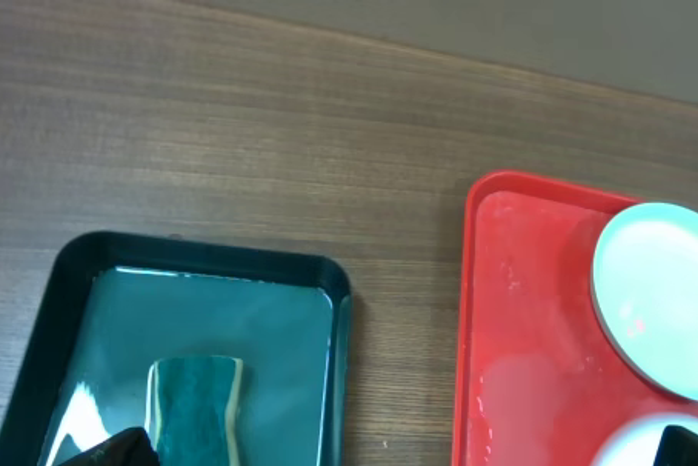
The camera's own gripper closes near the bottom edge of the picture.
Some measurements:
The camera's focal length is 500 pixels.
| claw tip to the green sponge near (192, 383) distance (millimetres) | 250 |
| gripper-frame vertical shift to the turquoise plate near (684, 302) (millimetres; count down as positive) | 145 |
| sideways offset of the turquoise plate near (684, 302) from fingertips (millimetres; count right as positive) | 251 |
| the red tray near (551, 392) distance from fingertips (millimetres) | 318 |
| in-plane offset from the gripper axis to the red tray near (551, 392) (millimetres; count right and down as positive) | 112, 178 |
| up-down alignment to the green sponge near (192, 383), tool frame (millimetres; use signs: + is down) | 121 |
